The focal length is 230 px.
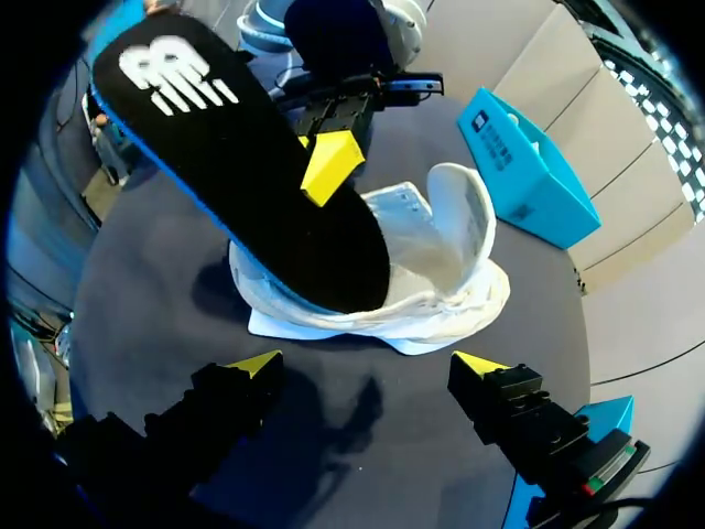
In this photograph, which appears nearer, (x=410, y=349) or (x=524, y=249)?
(x=410, y=349)

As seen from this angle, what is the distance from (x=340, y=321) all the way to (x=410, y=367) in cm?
12.4

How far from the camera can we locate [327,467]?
0.515ft

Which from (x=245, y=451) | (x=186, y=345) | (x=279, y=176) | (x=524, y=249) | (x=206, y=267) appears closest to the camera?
(x=279, y=176)

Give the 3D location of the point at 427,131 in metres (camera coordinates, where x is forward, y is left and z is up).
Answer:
(0.437, -0.132, 0.309)

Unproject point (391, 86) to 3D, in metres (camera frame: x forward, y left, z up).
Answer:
(0.123, -0.016, 0.128)

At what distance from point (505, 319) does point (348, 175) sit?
29.1 cm

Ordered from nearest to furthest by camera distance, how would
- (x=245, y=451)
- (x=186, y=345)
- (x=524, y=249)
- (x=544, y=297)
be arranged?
(x=245, y=451)
(x=186, y=345)
(x=544, y=297)
(x=524, y=249)

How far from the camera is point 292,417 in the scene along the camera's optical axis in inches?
6.74

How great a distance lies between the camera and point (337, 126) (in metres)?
0.110

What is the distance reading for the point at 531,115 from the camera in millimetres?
1216

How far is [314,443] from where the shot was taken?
166mm

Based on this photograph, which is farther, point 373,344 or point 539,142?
point 539,142

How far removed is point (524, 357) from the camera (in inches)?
10.78

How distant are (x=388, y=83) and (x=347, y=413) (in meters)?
0.273

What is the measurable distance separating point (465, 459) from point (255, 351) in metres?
0.267

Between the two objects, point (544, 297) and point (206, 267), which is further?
point (544, 297)

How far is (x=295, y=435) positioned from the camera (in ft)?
0.538

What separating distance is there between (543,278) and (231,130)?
501mm

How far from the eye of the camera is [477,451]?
0.199 metres

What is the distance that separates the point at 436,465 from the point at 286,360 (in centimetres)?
20.1

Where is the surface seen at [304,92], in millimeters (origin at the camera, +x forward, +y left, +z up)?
(134, 49, 137)

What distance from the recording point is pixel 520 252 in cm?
36.3
